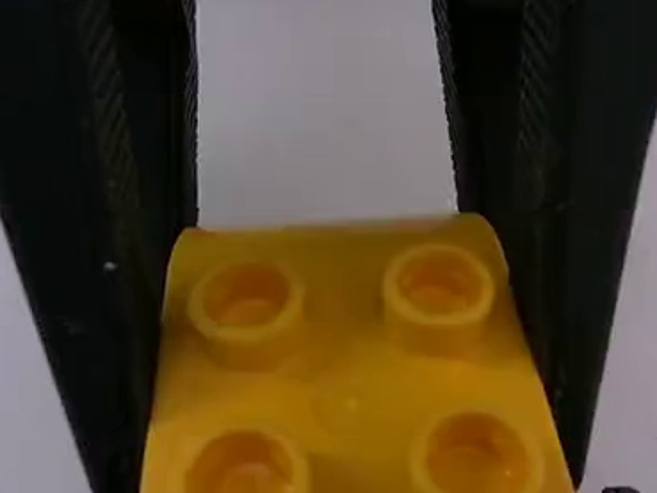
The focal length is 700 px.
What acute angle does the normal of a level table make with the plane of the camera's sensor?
About 47 degrees.
